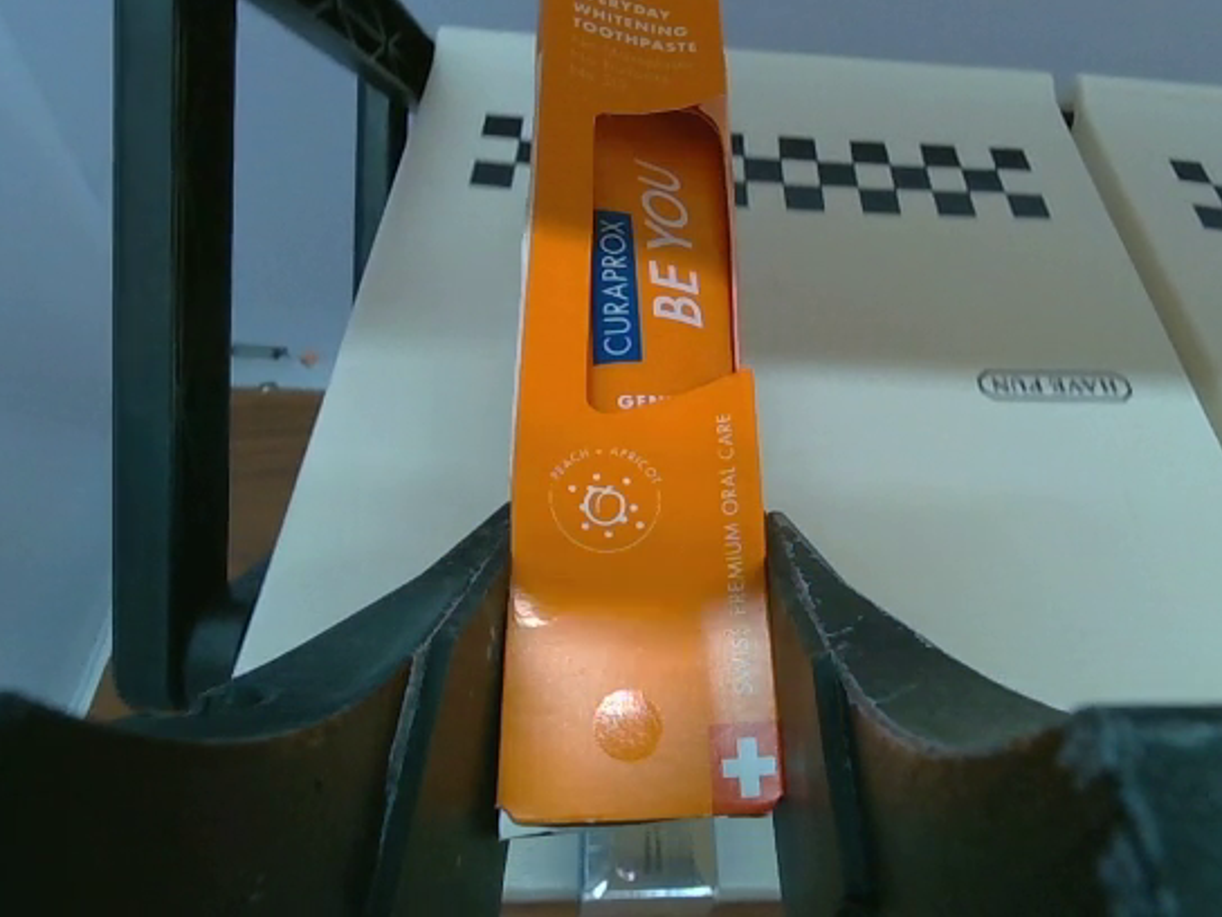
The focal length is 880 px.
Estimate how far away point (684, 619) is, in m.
0.125
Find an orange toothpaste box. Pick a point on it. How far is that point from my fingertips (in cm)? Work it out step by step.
Where the fingertips would meet: at (648, 529), depth ≈ 14.8 cm
Orange toothpaste box: at (641, 715), depth ≈ 11.8 cm
Ahead = object depth − fingertip depth = 11.8 − 14.8 = -3.0 cm
Right of the fingertips ≈ 0.1 cm
Down from the fingertips ≈ 2.0 cm
Distance = √(ahead² + right² + down²) = √((-3.0)² + 0.1² + 2.0²) = 3.6 cm
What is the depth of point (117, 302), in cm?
16.6
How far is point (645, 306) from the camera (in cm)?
14.9
